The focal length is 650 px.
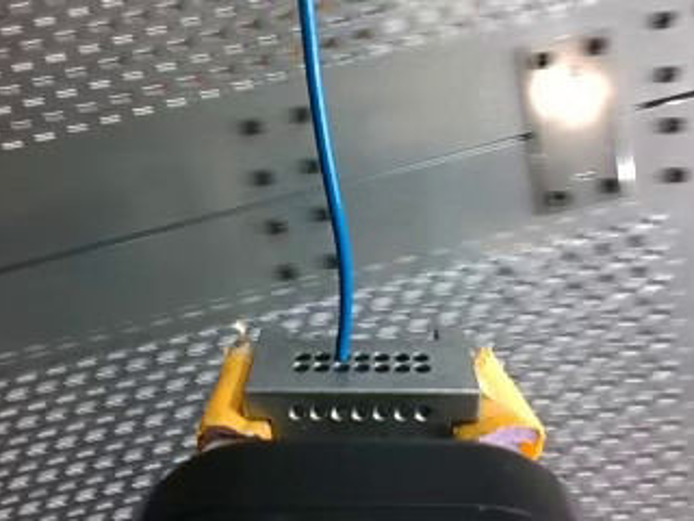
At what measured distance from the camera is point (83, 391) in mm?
422

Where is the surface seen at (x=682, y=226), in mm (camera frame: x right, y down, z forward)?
(206, -21, 403)

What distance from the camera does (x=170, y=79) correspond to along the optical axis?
0.382 metres

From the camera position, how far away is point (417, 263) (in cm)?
40.7

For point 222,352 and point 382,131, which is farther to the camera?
point 222,352

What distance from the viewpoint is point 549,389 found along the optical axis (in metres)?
0.426

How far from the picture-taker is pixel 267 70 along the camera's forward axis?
1.250 ft

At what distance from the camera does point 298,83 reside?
383 mm

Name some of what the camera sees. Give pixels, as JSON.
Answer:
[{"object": "blue cable", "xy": [330, 176]}, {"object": "grey connector", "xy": [361, 376]}]

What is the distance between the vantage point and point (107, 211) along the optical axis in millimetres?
397

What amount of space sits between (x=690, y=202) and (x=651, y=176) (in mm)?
30

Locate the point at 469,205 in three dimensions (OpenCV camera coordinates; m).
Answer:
(0.075, -0.034, 0.399)

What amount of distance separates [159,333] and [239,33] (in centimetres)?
18.8

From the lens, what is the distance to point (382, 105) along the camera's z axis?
1.266ft

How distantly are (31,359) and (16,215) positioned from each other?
3.60 inches

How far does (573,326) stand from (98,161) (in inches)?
12.22

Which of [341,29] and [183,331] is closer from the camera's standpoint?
[341,29]
